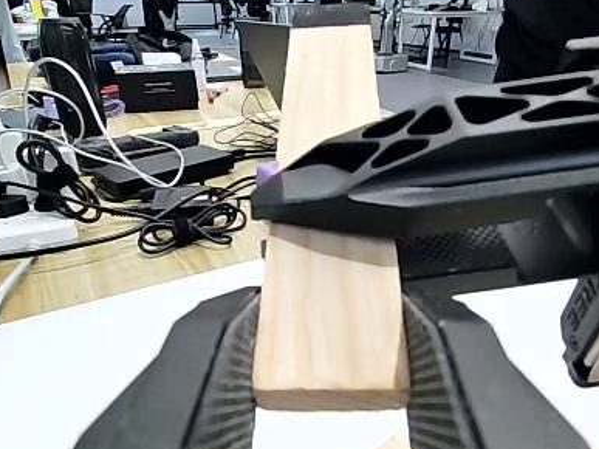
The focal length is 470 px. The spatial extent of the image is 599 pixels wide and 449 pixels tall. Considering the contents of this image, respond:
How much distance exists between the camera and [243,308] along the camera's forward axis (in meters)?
0.09

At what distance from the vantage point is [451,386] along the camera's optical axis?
63 millimetres

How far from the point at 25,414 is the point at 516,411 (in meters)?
0.39

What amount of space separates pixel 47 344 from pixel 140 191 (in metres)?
0.34

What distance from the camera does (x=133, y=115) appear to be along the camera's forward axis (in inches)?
49.55

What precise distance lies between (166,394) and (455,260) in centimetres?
8.0

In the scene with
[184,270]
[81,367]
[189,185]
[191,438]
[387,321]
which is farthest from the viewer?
[189,185]

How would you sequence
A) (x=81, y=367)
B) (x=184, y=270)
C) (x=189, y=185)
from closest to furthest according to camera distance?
1. (x=81, y=367)
2. (x=184, y=270)
3. (x=189, y=185)

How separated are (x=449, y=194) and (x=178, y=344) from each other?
62mm

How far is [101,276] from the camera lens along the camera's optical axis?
0.54 m

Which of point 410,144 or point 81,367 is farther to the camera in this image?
point 81,367

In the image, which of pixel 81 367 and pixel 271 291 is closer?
pixel 271 291

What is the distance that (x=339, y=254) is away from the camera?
0.10m

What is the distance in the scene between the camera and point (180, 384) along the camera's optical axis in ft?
0.21

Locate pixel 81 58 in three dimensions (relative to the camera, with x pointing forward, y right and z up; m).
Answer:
(0.976, -0.410, 0.308)

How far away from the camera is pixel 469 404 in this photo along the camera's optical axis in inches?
2.33

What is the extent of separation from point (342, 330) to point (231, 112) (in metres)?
1.25

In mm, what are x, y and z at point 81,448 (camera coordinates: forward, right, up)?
(59, -28, -29)

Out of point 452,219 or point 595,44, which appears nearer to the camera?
point 452,219

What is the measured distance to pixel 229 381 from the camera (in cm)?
7.2

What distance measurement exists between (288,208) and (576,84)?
0.08 meters

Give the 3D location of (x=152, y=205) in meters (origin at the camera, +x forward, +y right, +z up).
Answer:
(0.659, -0.197, 0.023)

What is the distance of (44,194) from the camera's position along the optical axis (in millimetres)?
601
